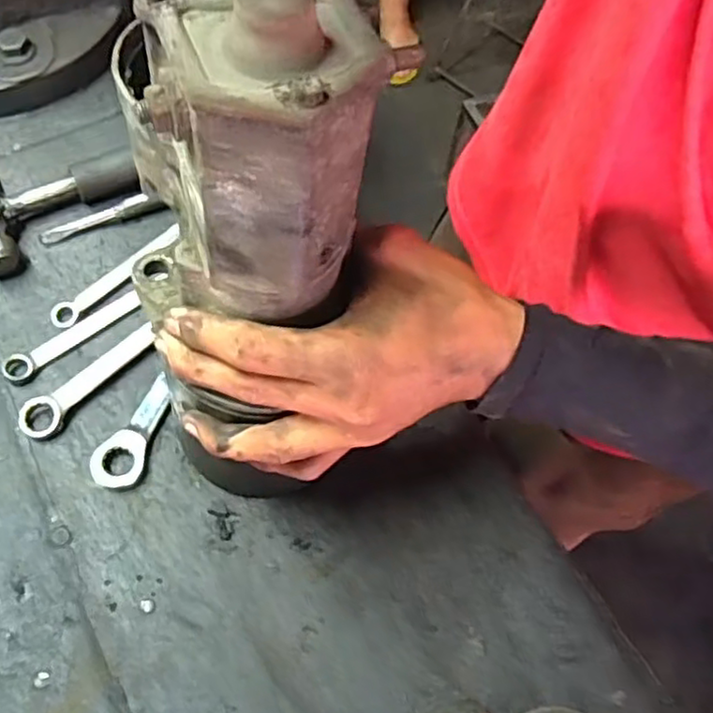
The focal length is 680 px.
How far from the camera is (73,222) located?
1.653 feet

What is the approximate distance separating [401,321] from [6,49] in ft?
1.468

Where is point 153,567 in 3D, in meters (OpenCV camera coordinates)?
(-0.125, 0.129, 0.394)

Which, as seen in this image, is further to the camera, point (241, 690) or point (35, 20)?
point (35, 20)

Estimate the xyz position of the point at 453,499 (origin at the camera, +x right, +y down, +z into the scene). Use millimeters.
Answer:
(60, 94, 444)

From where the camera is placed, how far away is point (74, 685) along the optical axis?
13.97 inches

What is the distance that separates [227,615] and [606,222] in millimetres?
312

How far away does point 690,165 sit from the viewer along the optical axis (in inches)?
13.32

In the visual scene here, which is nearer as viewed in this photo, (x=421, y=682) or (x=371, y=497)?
(x=421, y=682)

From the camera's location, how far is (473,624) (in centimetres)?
41.2

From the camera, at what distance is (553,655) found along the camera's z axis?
40.7 centimetres

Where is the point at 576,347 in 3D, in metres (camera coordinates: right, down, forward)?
(0.098, -0.003, 0.325)

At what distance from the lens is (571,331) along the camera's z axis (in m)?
0.333

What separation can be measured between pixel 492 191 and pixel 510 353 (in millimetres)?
247

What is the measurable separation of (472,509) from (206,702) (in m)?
0.201

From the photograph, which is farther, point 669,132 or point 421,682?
point 421,682

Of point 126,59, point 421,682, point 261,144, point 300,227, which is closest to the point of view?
point 261,144

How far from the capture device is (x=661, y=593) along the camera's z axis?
4.281ft

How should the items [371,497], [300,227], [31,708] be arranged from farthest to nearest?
[371,497] > [31,708] > [300,227]

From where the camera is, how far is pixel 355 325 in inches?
11.71

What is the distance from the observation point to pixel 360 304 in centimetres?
31.3

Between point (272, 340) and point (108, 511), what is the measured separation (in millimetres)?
201

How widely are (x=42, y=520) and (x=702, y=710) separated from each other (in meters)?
1.169
